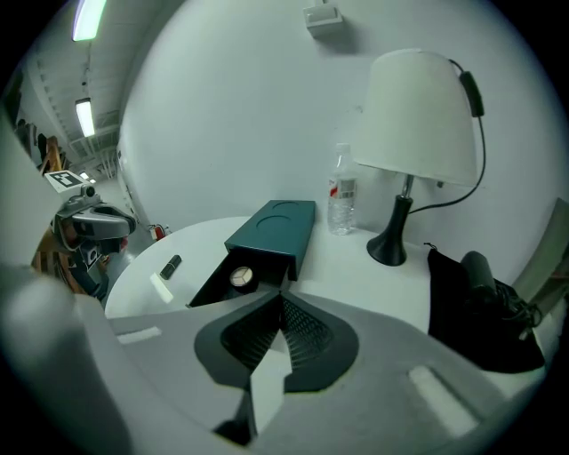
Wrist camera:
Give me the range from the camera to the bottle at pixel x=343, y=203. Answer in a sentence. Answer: Along the camera's viewing axis, the bottle at pixel x=343, y=203 is 296 mm out.
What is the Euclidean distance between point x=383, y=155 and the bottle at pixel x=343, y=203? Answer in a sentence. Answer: Point x=383, y=155 and the bottle at pixel x=343, y=203 are 170 mm apart.
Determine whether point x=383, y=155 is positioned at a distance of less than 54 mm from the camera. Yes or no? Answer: no
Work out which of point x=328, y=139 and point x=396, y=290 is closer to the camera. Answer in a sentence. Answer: In the comparison between point x=328, y=139 and point x=396, y=290, the closer to the camera is point x=396, y=290.
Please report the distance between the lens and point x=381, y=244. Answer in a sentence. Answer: Seen from the camera, point x=381, y=244 lies at a depth of 251 mm.
